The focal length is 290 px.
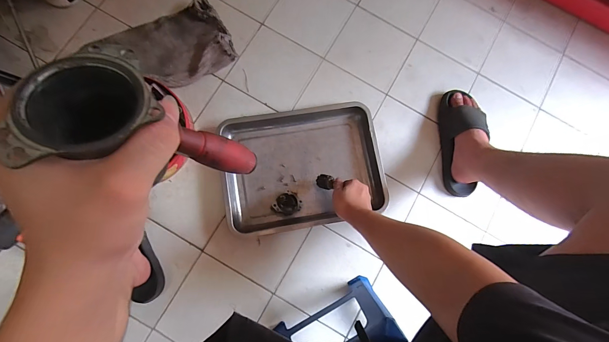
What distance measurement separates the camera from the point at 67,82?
15.4 cm

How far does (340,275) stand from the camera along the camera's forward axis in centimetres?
71.5

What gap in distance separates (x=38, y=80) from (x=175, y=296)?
65.6 cm

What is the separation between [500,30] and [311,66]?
1.875 feet

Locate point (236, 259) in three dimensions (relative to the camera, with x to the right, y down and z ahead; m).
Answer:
(-0.165, 0.215, 0.703)

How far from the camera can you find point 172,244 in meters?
0.69

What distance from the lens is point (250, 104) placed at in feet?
2.51

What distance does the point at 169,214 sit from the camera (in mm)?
691

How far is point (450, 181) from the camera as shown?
0.75 metres

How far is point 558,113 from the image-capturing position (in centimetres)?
91.1

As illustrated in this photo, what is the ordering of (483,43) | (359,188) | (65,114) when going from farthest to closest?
(483,43)
(359,188)
(65,114)

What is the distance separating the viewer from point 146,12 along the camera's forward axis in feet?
2.61

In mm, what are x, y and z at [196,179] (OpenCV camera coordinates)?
(-263, 22, 707)

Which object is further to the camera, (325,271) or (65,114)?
(325,271)

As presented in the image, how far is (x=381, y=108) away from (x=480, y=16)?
44.0 centimetres

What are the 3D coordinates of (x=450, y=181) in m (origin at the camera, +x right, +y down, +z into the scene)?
(0.377, 0.027, 0.752)

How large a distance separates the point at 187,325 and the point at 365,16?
0.93 metres

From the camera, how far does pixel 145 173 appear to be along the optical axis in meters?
0.14

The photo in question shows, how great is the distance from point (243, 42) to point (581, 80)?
101.2cm

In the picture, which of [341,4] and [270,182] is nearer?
[270,182]

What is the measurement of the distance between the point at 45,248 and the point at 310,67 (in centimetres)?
75.1

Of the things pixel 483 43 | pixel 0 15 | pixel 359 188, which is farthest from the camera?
pixel 483 43
